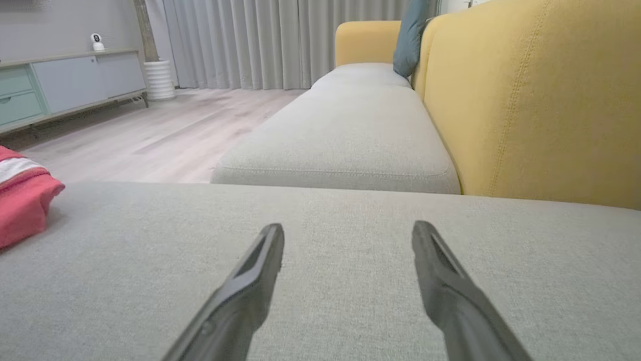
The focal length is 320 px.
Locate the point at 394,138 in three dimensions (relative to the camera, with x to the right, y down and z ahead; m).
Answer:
(0.180, -0.102, 0.771)

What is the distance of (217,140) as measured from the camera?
2084 millimetres

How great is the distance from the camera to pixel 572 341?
0.715 feet

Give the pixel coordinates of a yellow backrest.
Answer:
[563, 90]

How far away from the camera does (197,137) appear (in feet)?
7.047

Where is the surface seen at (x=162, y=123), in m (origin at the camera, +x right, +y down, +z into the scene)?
(-1.198, -0.429, 2.536)

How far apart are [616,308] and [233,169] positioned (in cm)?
66.4

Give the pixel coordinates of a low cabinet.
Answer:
[26,87]

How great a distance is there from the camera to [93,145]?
6.795 ft

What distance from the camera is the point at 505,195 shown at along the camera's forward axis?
22.37 inches

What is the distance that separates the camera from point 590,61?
453 mm

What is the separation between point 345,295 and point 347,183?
1.313 feet

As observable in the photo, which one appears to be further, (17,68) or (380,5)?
(380,5)

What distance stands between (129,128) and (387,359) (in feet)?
8.722

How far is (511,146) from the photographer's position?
537 millimetres

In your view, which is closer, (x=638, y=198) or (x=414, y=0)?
(x=638, y=198)

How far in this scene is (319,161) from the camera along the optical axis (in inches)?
27.31

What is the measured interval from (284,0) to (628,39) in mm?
3677

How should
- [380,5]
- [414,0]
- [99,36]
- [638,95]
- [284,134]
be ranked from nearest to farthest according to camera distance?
1. [638,95]
2. [284,134]
3. [414,0]
4. [99,36]
5. [380,5]
